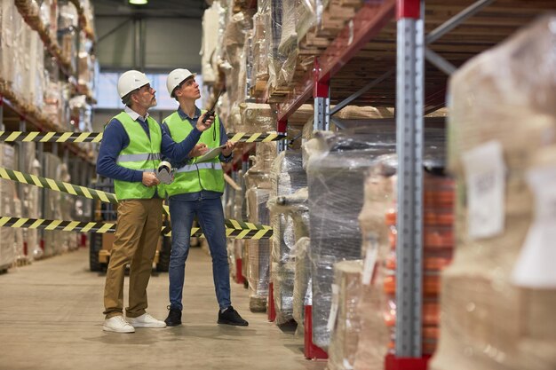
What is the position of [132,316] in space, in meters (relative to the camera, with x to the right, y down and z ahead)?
(-1.13, 1.02, 6.73)

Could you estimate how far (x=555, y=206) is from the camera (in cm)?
190

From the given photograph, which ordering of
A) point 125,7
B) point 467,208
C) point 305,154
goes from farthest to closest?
point 125,7 > point 305,154 > point 467,208

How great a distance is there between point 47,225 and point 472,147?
6.67m

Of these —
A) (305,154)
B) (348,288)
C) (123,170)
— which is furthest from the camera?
(123,170)

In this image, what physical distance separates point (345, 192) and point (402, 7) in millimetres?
1451

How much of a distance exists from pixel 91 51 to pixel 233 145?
2026 cm

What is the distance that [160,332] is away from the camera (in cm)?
646

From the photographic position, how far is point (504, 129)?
212 centimetres

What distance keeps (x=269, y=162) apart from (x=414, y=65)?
16.2ft

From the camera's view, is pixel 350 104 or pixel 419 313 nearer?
pixel 419 313

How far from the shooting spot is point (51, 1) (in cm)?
1703

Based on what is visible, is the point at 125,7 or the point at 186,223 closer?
the point at 186,223

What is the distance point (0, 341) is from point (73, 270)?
784 centimetres

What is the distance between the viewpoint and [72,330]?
661 centimetres

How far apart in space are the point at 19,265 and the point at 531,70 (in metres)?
12.9

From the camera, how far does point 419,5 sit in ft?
11.2

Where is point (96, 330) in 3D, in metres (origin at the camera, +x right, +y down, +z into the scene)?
(-1.39, 1.11, 6.59)

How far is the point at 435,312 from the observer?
3334 millimetres

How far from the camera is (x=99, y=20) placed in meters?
31.2

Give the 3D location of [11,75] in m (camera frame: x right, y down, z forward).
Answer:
(-3.71, -1.52, 12.02)

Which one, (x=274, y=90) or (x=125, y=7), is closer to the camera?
(x=274, y=90)

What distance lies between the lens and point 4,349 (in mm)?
5648
